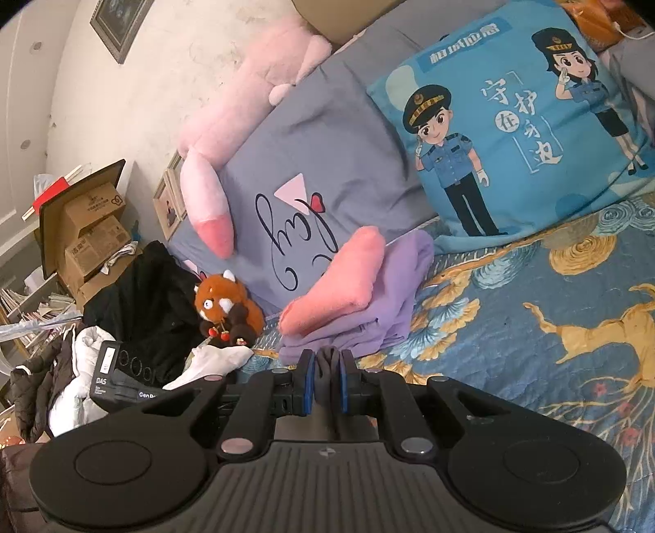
1. Depth to point (x=375, y=249), please.
(A) 0.839 m
(B) 0.387 m
B
2. Estimate how far from the lens point (x=504, y=415) is.
(A) 0.060 m
(B) 0.040 m
A
3. Who's farther from the camera here, point (x=104, y=249) or point (x=495, y=430)?
(A) point (x=104, y=249)
(B) point (x=495, y=430)
A
4. How far would I have to move to get from point (x=75, y=241) to point (x=104, y=249) in a straight line?
(A) 0.150 m
(B) 0.076 m
(C) 0.295 m
(D) 0.582 m
A
5. From this vantage point, how far off is point (x=168, y=243)?
(A) 2.250 m
(B) 4.441 m
(C) 8.762 m
(D) 1.140 m
D
